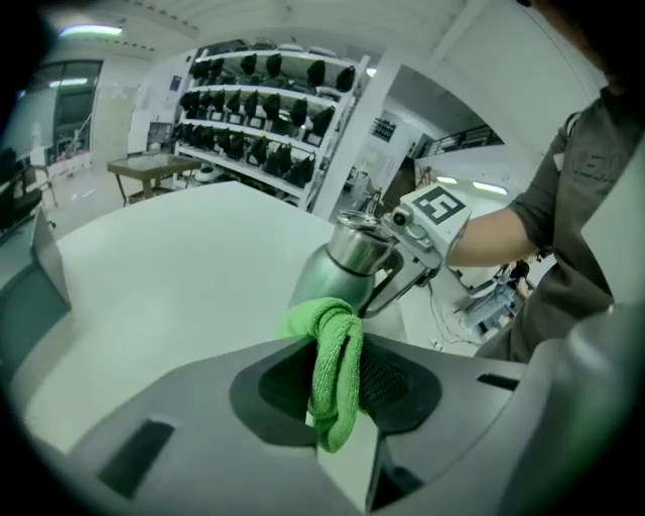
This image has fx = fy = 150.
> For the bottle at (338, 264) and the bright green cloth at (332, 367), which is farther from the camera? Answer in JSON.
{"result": "bottle"}
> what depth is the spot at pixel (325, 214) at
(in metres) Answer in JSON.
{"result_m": 1.961}
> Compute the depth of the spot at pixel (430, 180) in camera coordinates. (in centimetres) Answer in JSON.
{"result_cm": 413.9}
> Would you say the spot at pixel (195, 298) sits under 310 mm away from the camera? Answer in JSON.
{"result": true}
